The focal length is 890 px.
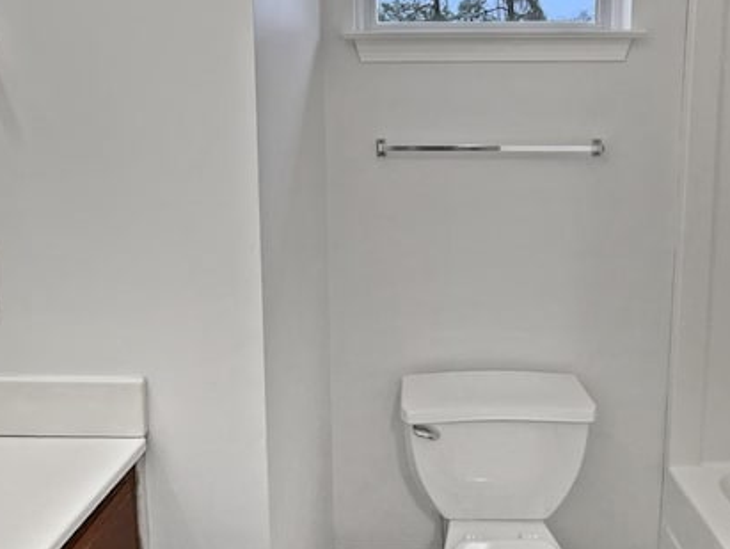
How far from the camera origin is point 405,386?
227 cm

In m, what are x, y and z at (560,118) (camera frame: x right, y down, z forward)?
(0.50, -0.40, 2.28)

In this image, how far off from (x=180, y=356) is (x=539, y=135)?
1.22m

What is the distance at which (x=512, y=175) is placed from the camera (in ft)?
7.59

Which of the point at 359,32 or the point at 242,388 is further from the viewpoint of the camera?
the point at 359,32

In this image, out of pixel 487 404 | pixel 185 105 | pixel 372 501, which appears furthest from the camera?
pixel 372 501

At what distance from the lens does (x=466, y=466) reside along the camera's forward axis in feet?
6.97

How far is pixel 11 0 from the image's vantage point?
1.40 meters

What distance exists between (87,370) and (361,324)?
3.40ft

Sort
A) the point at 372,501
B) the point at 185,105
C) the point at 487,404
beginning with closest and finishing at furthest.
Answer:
the point at 185,105
the point at 487,404
the point at 372,501

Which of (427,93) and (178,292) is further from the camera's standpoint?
(427,93)

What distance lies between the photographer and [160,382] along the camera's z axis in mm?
1470

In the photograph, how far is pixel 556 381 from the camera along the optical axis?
228 centimetres

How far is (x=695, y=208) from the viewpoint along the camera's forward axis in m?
2.28

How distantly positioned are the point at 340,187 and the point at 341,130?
144mm

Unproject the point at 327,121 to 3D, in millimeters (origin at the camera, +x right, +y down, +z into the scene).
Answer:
(-94, -388, 2309)

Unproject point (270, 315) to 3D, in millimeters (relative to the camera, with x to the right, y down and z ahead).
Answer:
(-157, 69, 1502)

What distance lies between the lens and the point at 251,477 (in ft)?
4.88

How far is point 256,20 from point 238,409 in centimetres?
61

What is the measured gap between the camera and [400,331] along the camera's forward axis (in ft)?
7.90

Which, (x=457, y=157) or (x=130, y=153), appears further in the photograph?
(x=457, y=157)

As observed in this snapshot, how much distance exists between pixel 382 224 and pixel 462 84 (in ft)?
1.34

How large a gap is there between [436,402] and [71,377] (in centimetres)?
95
